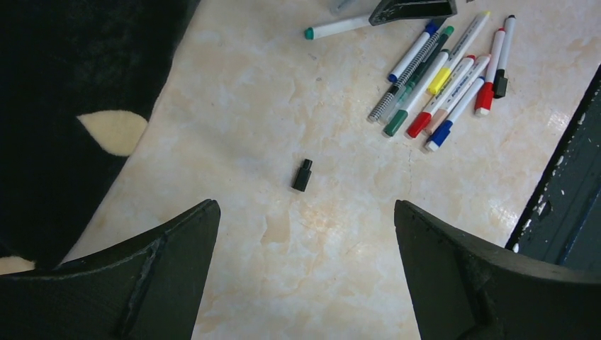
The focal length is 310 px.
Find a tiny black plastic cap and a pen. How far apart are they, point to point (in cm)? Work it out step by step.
Tiny black plastic cap: at (303, 175), depth ≈ 31.4 cm
Pen: at (443, 131), depth ≈ 34.1 cm
Difference in the image plane ≈ 16.3 cm
Depth difference = 34.1 - 31.4 = 2.7 cm
Total distance = sqrt(difference in the image plane^2 + depth difference^2) = sqrt(16.3^2 + 2.7^2) = 16.5 cm
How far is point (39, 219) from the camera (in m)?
0.232
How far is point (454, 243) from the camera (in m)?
0.091
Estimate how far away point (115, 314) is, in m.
0.069
